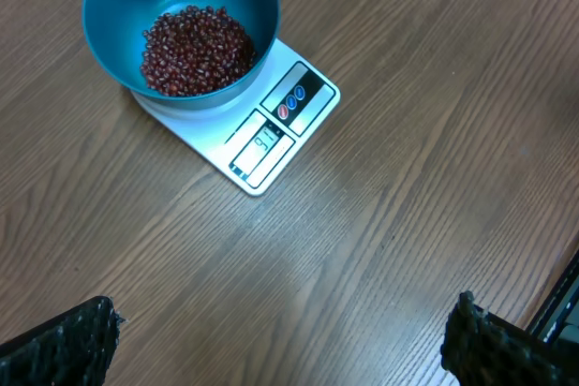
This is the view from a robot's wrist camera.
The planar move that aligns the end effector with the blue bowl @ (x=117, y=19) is 158 mm to the left and 76 mm up.
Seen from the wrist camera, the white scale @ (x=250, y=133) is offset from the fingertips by 38 mm to the left.
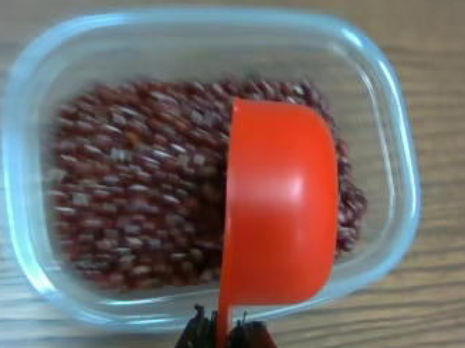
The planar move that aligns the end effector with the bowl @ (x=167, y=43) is 29 mm to the left and 43 mm up.
